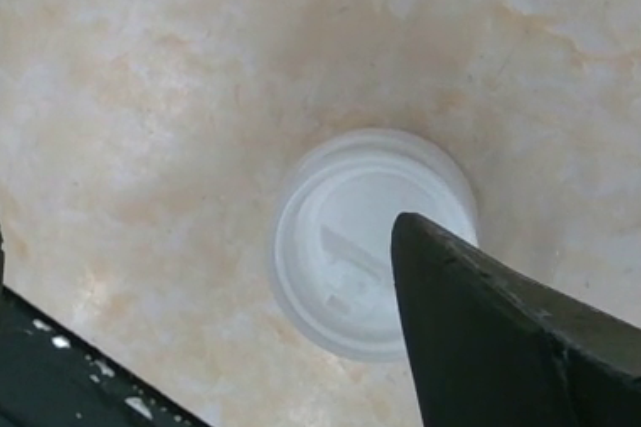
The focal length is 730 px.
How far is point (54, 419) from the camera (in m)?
0.425
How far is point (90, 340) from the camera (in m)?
0.424
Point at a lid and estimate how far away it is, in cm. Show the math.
Position in the image: (377, 172)
Edges: (302, 331), (429, 141)
Span in the image = sqrt((429 - 302)**2 + (331 - 141)**2) = 229 px
Physical span ~ 10.3 cm
Depth = focal length * physical span / span in the image = 730 * 10.3 / 229 = 32.8 cm
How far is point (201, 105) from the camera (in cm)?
40.9
